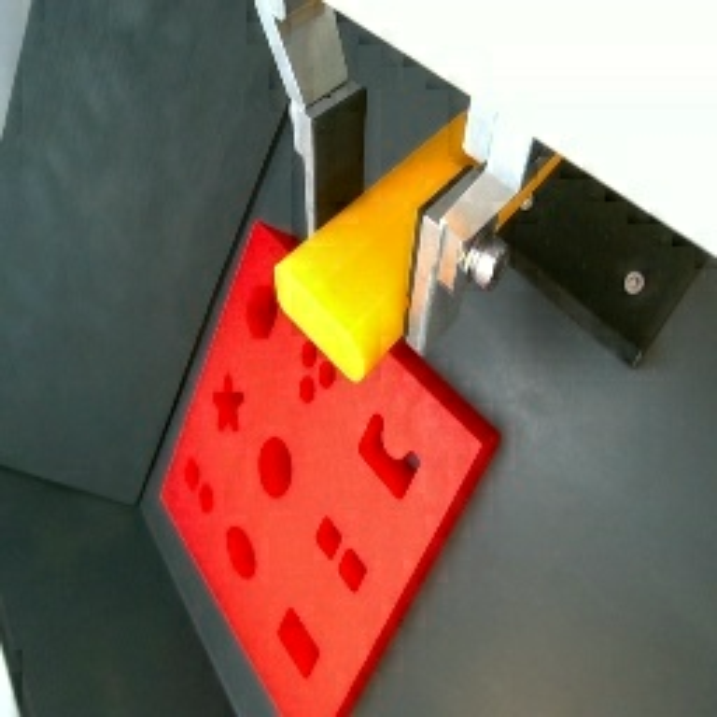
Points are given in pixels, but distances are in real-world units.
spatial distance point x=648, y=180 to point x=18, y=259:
20.1 in.
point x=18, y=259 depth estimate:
16.5 in.
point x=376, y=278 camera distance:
5.7 in.
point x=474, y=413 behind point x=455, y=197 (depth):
7.2 in.
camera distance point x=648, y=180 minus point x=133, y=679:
-14.2 in.
